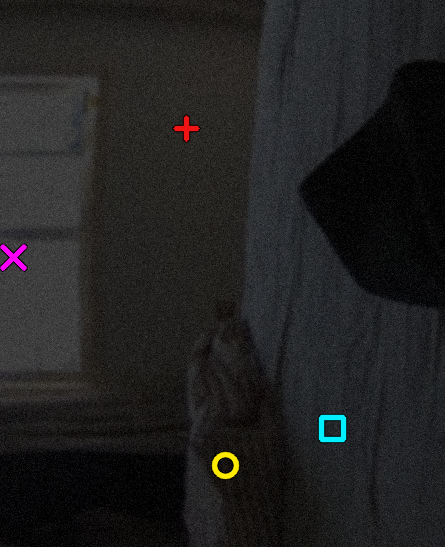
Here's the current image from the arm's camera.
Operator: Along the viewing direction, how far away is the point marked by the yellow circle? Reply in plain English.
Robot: Around 0.99 m.
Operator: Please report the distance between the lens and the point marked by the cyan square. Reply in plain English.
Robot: The depth is 0.79 m.
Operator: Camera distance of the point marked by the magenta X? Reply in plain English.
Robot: The depth is 2.40 m.
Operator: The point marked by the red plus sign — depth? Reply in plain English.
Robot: 2.29 m, roughly.
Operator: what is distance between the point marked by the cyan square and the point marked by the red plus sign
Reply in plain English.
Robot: Around 1.75 m.
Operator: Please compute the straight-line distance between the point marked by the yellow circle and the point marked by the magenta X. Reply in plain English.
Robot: roughly 1.76 m
